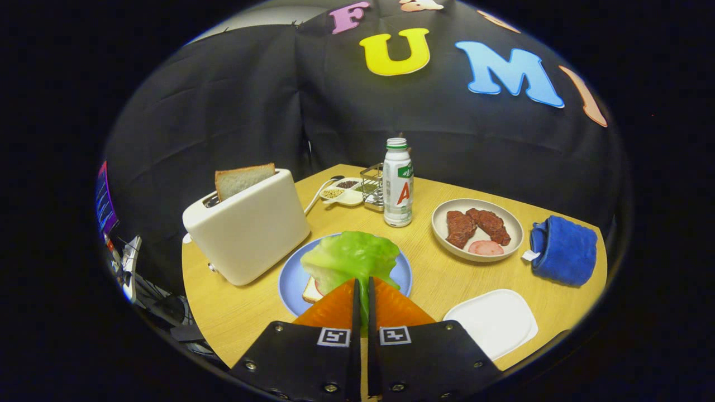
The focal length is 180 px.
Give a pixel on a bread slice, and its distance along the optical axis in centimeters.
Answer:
(242, 180), 25.8 centimeters

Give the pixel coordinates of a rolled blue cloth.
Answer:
[563,249]

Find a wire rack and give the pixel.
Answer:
(373, 187)

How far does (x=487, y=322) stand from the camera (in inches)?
5.95

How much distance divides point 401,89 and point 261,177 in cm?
60.0

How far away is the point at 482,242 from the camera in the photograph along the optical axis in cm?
29.7

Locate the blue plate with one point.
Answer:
[290,282]

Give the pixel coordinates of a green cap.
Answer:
(397, 144)

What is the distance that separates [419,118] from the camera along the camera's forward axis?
558 millimetres

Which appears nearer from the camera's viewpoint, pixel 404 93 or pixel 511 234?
pixel 511 234

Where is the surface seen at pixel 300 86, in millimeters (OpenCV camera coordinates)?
(-364, -817, 786)

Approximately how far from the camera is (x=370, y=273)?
0.142m

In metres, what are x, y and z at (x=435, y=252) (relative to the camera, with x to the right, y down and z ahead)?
(0.133, 0.094, 0.312)

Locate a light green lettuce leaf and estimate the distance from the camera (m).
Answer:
(352, 258), 0.155 m

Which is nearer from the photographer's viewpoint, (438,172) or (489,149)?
(489,149)

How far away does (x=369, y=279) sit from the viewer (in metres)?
0.133

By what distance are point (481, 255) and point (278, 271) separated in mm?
358

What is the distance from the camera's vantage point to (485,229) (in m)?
0.322

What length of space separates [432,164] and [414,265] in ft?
1.559

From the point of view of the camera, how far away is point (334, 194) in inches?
20.85

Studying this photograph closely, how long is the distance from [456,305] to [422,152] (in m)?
0.586

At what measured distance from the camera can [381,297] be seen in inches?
4.22

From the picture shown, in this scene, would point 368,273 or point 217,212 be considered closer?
point 368,273
